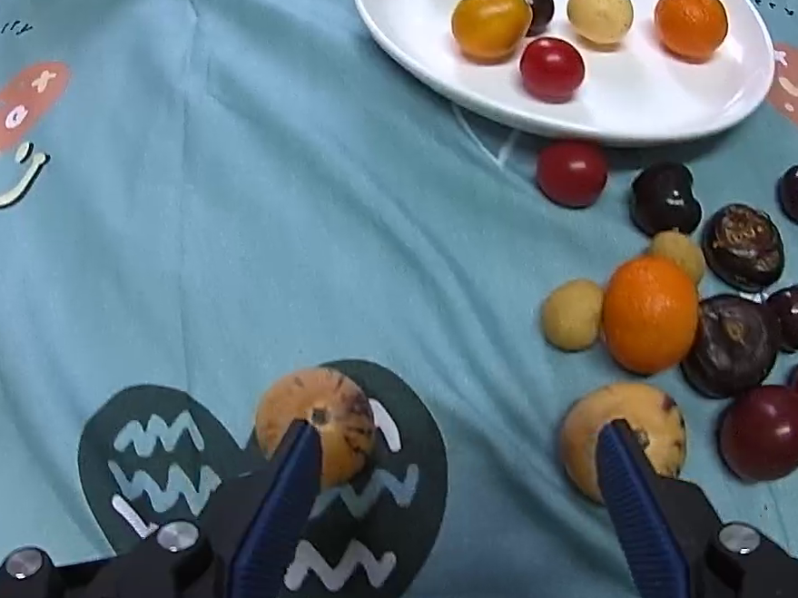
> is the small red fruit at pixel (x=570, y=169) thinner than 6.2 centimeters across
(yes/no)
Yes
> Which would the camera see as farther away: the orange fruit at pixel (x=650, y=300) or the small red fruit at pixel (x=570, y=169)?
The small red fruit
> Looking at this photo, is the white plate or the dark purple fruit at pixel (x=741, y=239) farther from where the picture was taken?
The white plate
